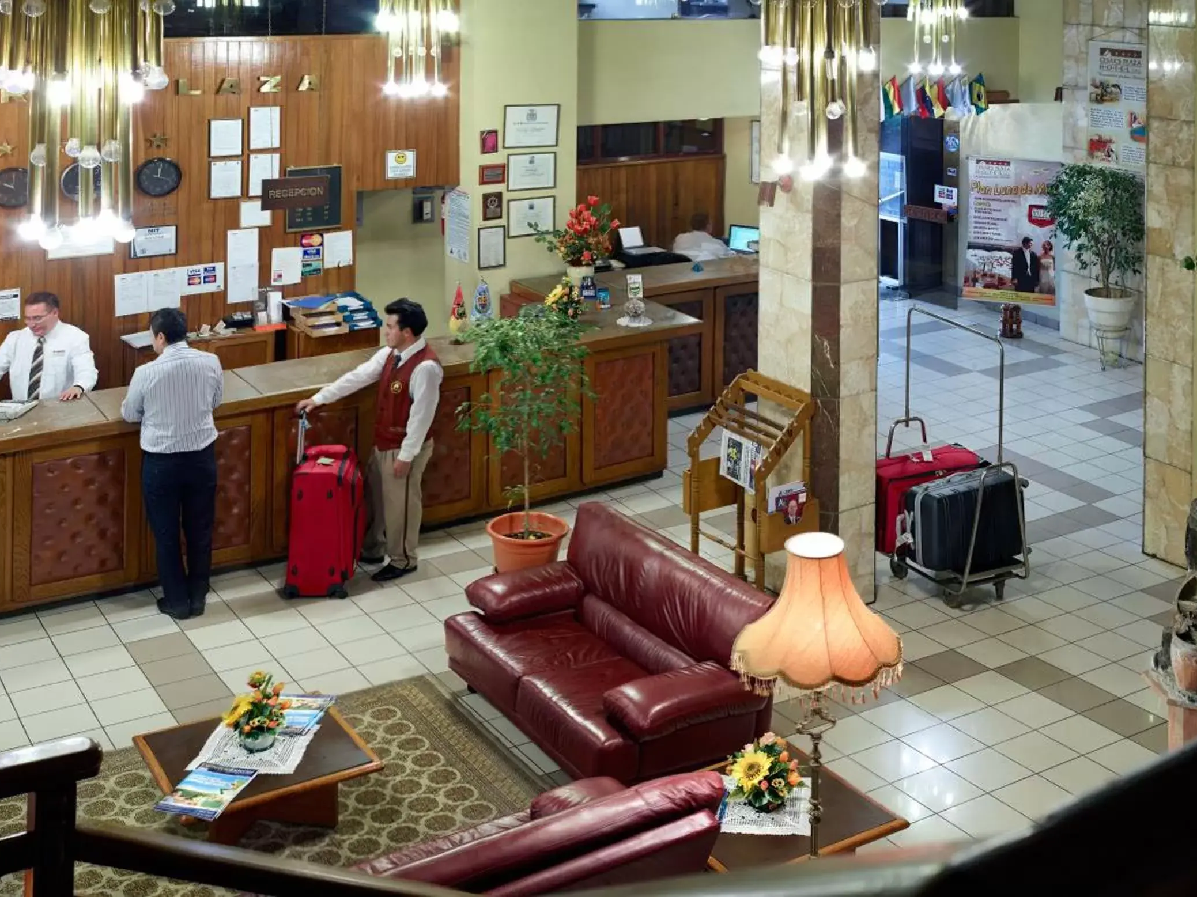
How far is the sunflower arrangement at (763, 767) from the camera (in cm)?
590.6
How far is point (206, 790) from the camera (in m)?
6.395
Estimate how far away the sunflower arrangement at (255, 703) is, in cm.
664.1
